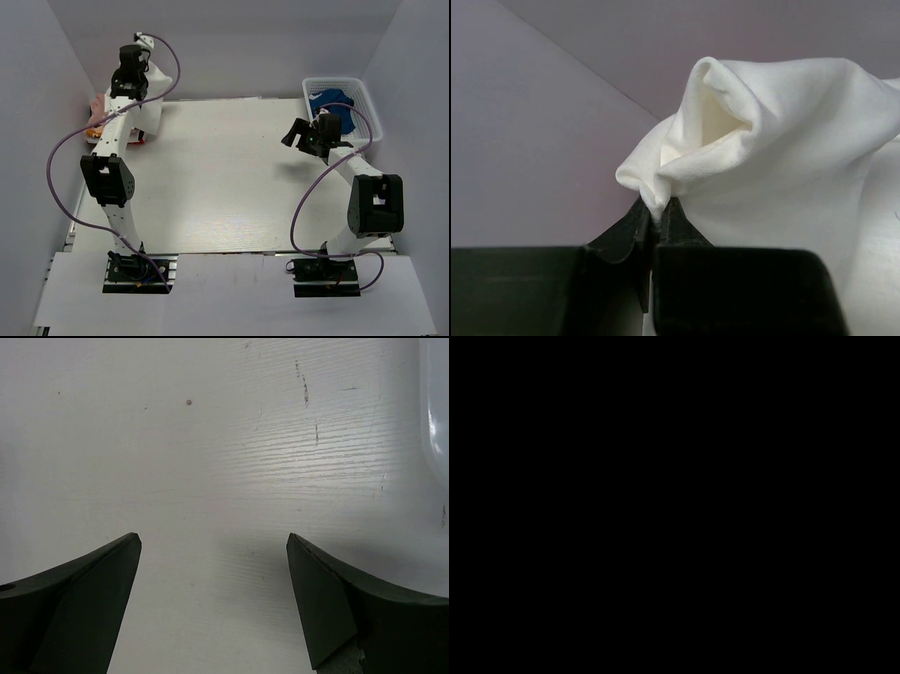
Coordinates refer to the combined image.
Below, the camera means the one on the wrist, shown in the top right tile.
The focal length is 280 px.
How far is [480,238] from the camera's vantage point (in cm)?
30.3

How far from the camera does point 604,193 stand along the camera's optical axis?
17.15 inches

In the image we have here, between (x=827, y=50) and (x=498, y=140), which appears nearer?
(x=827, y=50)

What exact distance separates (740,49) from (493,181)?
1.037 feet

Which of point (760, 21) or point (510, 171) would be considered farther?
point (510, 171)

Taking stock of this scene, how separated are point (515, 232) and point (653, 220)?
0.287 m

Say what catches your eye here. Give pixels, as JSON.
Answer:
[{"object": "white t-shirt", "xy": [787, 140]}]

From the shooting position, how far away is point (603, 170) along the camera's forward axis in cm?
43.2

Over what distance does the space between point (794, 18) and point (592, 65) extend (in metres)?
0.275

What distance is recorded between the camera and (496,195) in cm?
31.5

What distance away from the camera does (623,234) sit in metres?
0.091

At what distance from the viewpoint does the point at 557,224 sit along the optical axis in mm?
375

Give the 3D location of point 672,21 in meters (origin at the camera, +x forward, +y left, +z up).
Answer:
(0.285, -0.002, 0.155)

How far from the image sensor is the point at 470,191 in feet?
0.970

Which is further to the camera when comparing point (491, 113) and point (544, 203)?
point (544, 203)

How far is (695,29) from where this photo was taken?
288 millimetres

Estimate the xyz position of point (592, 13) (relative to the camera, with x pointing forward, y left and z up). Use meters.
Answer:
(0.299, 0.084, 0.172)

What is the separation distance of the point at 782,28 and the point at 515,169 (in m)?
0.333
